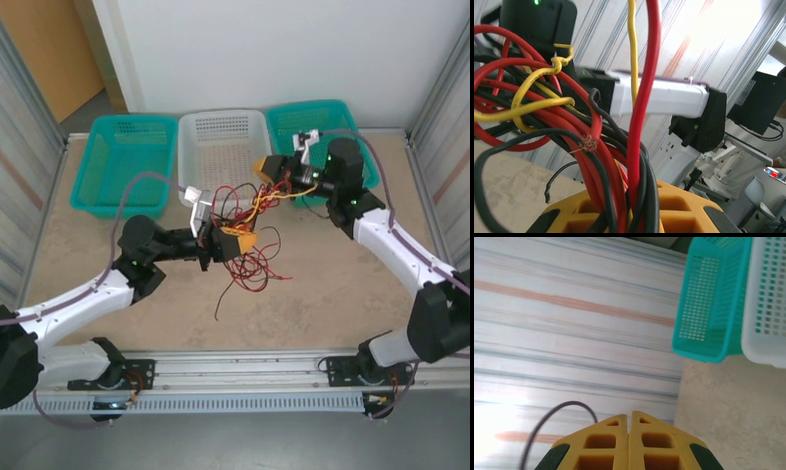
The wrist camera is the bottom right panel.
the point at column 510, row 408 observed depth (centimetres): 70
distance the white basket at column 772, row 300 to the teal basket at column 708, row 309 (centimetres): 28
straight-line distance the point at column 505, row 303 to the point at column 671, row 305 (centimetres): 62
